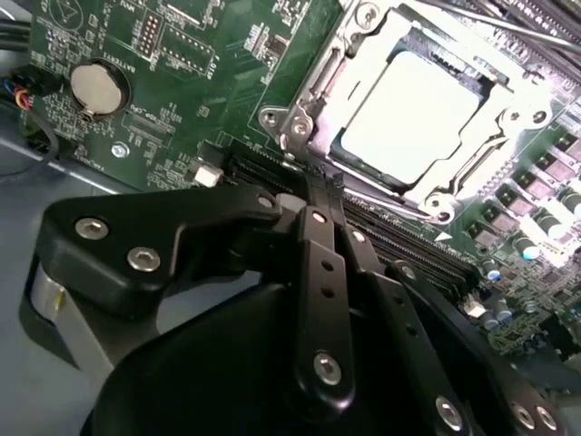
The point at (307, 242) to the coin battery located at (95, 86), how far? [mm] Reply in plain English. That's roughly 109 millimetres.
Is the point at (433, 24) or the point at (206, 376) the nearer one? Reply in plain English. The point at (206, 376), it seems.
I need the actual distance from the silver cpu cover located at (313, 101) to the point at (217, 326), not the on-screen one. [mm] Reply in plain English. ~100 millimetres
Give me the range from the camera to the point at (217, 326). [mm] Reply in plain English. Maybe 71 millimetres.
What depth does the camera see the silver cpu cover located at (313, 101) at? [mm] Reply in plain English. That's 141 millimetres.
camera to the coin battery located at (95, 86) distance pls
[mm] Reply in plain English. That's 141 millimetres.
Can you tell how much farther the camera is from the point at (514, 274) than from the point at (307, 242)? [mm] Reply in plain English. Just about 91 millimetres.
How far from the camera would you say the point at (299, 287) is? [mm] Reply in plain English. Its depth is about 82 millimetres.
